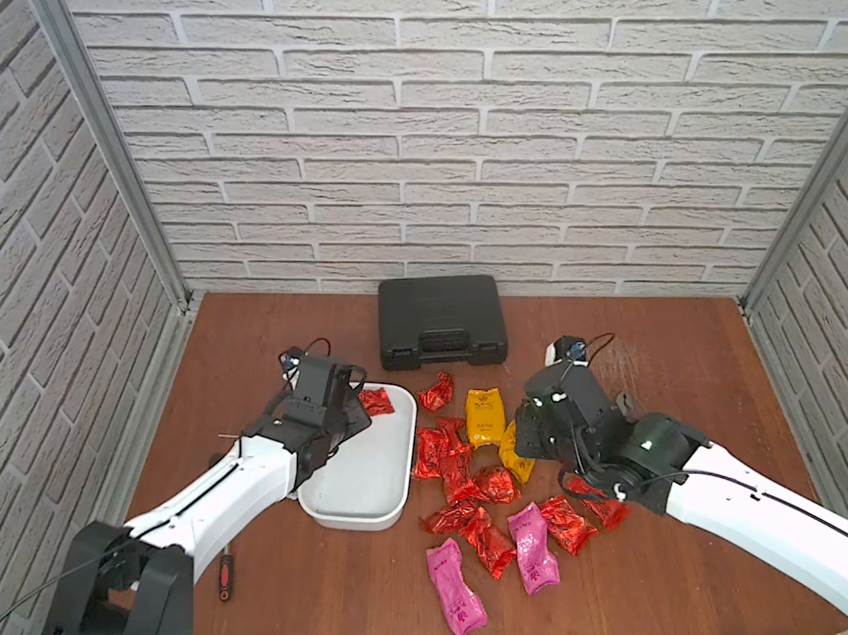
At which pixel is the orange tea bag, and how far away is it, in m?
(481, 406), 1.026 m
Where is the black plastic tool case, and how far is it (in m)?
(422, 319), 1.177 m
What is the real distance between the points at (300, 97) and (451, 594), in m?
0.783
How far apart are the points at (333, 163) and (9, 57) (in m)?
0.460
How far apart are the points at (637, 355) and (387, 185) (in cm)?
56.7
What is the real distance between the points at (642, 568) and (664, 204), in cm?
64.4
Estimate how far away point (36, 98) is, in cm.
81.7
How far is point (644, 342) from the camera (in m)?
1.173
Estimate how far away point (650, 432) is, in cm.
55.4
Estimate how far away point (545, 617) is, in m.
0.841
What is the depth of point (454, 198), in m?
1.093
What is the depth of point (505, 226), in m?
1.143
